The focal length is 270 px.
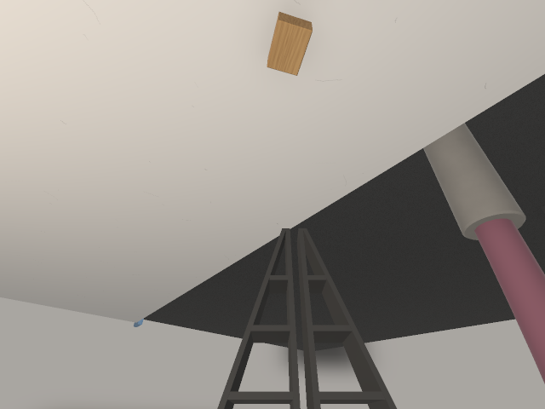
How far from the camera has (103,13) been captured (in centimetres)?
24.4

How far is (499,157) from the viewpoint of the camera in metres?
1.319

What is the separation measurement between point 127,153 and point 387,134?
1.152 ft

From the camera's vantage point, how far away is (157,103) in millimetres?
314

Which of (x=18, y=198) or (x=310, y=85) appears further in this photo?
(x=18, y=198)

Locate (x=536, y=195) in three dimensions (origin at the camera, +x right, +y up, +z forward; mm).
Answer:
(1498, 51, 1532)

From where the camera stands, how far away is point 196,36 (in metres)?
0.256

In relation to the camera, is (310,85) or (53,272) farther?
(53,272)

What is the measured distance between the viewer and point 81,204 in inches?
18.85

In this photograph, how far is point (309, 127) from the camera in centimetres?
33.3

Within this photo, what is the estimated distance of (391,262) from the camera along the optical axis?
225.5cm

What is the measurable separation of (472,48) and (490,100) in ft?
0.235

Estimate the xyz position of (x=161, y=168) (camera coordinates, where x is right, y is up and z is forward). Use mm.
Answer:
(-165, 54, 400)

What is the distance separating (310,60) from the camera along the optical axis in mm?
269

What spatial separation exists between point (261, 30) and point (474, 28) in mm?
193

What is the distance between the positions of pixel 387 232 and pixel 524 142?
88.0cm

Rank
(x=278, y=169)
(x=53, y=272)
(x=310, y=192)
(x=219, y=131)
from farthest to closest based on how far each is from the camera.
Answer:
(x=53, y=272)
(x=310, y=192)
(x=278, y=169)
(x=219, y=131)

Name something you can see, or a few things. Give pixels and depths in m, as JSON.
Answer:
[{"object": "block", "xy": [289, 43], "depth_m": 0.239}]
